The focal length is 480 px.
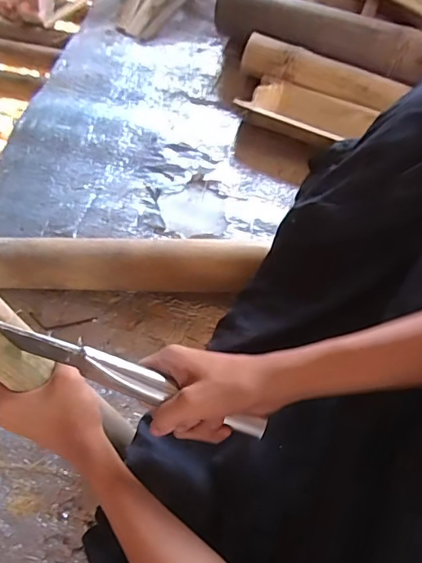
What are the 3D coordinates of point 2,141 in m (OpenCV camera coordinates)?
(-0.627, -0.371, 1.564)

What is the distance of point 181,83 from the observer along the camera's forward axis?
0.94 meters

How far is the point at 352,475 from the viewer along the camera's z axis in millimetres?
420

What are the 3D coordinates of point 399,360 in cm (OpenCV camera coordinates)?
(15.1, 7.0, 38.2)

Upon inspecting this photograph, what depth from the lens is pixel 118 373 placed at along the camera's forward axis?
0.41 meters

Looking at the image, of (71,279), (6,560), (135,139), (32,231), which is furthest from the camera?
(135,139)

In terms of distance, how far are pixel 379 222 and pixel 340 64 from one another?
420 mm

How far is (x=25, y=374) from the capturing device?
0.43m

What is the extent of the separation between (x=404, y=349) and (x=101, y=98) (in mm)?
741

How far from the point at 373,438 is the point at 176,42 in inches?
32.13

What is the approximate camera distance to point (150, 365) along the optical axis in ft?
1.40

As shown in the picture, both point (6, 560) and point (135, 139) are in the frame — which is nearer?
point (6, 560)

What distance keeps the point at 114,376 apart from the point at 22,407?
0.11 meters

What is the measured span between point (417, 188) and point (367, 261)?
7.8cm

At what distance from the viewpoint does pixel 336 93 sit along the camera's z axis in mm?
833

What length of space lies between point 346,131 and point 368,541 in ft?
2.05

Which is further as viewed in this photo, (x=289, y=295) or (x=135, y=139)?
(x=135, y=139)

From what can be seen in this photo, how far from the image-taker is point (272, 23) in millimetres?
876

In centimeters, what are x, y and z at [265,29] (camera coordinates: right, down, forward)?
(8.2, -36.1, 88.0)

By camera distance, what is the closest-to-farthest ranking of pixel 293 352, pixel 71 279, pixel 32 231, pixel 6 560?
pixel 293 352 < pixel 6 560 < pixel 71 279 < pixel 32 231

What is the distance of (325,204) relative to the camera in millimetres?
529

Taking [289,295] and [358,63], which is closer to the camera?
[289,295]

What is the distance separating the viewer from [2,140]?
1.57m
